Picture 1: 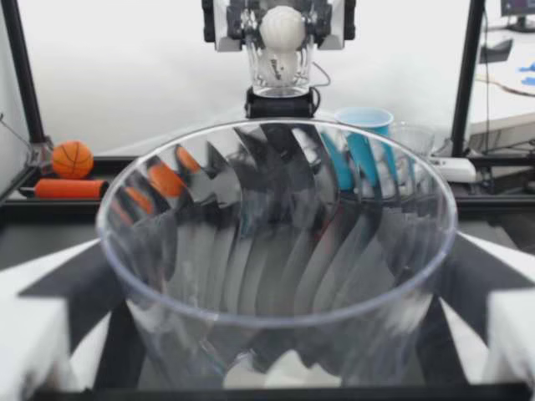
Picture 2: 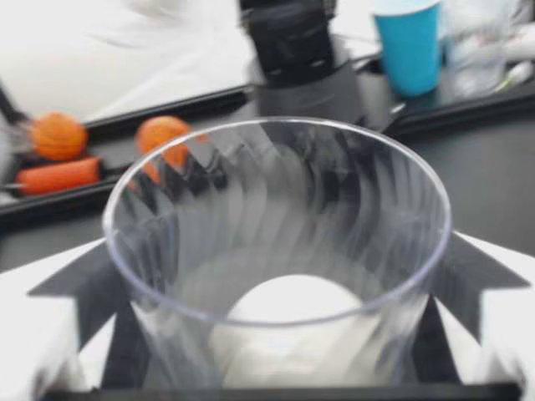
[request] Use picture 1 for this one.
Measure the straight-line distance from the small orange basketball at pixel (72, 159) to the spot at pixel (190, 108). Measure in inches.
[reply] 10.4
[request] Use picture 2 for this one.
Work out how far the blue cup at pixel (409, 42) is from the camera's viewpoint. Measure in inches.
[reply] 24.1
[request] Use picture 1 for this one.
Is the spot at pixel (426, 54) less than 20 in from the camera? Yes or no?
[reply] no
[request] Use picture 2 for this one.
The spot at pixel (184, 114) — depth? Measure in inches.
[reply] 30.0
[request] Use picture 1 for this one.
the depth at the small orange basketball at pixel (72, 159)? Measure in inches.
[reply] 34.7
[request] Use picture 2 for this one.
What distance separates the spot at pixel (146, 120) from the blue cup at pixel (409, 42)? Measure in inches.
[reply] 15.0
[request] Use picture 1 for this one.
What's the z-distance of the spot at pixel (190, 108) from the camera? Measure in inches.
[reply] 41.5
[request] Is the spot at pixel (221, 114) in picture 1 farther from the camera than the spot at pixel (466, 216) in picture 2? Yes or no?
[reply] yes
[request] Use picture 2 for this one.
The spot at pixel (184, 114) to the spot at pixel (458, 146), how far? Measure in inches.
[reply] 15.2
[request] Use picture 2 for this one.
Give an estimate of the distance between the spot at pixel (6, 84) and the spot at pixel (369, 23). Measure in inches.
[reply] 21.1
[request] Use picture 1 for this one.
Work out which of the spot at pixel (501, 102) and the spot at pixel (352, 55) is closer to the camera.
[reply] spot at pixel (352, 55)
